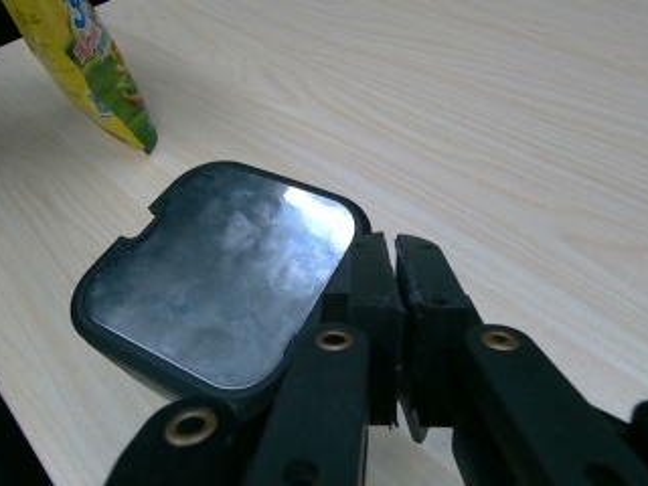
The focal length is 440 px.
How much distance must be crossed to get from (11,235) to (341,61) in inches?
10.24

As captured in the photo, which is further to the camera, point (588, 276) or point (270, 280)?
point (588, 276)

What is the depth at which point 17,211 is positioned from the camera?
290mm

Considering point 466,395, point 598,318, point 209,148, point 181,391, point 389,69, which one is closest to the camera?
point 466,395

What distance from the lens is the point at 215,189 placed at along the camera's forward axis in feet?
0.49

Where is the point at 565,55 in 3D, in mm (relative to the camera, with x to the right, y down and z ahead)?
(189, -147, 330)

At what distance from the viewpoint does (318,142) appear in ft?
0.97

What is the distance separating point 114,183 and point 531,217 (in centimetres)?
25.9

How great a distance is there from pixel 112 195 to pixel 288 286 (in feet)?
0.69

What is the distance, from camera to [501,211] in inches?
9.60

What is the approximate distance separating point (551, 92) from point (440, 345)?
29.8cm

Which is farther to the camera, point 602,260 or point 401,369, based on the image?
point 602,260

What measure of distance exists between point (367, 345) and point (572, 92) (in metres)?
0.32

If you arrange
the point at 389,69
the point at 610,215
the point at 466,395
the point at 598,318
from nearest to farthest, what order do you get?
1. the point at 466,395
2. the point at 598,318
3. the point at 610,215
4. the point at 389,69

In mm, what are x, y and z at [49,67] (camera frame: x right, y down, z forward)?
(-161, -104, 269)

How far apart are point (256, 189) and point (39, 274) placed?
0.18m

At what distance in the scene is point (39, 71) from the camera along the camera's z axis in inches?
15.58

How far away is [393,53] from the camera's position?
35.4 centimetres

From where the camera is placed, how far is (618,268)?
0.21 m

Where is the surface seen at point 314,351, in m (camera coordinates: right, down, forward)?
(-0.001, 0.017, 0.068)

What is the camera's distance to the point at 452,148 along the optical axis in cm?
27.9

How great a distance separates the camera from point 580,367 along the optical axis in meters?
0.19

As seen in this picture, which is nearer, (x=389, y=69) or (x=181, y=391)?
(x=181, y=391)
